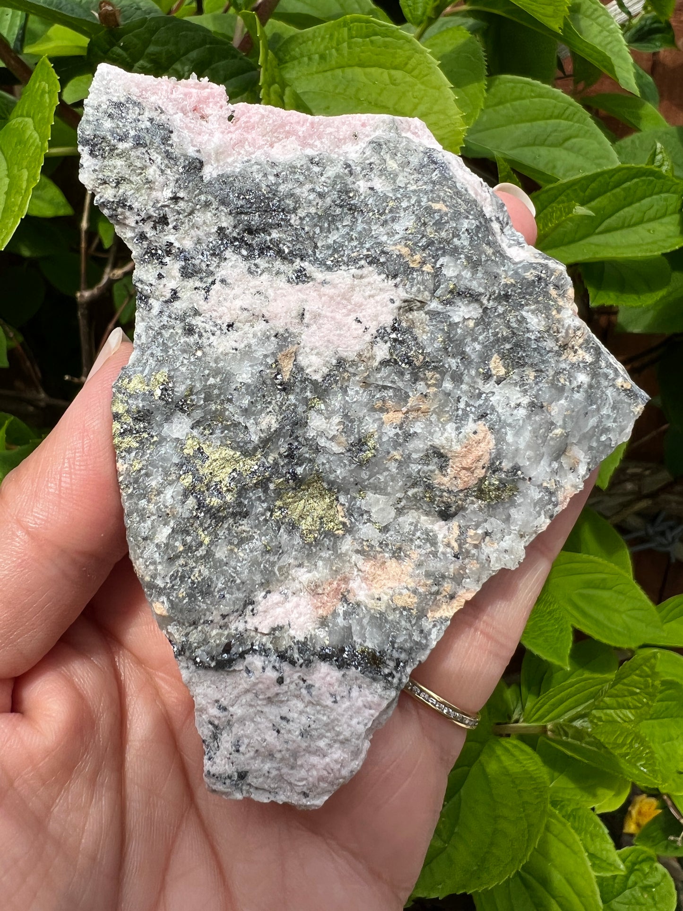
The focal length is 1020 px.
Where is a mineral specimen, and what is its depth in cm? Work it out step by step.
Position in the image: (325, 410)
Opposite edges: (303, 115), (352, 771)
Size in pixels = sqrt((352 - 303)^2 + (771 - 115)^2) = 658 px
Physical size ≈ 10.8 cm
Distance from the camera = focal length * physical size / size in pixels = 1020 * 10.8 / 658 = 16.7 cm
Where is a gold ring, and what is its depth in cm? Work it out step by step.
Position in the image: (441, 705)
Opposite edges: (405, 684), (475, 726)
Size in pixels = sqrt((475 - 405)^2 + (726 - 684)^2) = 82 px
Physical size ≈ 1.5 cm
Distance from the camera = focal length * physical size / size in pixels = 1020 * 1.5 / 82 = 18.7 cm
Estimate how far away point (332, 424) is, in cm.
16.8
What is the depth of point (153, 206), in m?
0.168
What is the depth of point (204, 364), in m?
0.166
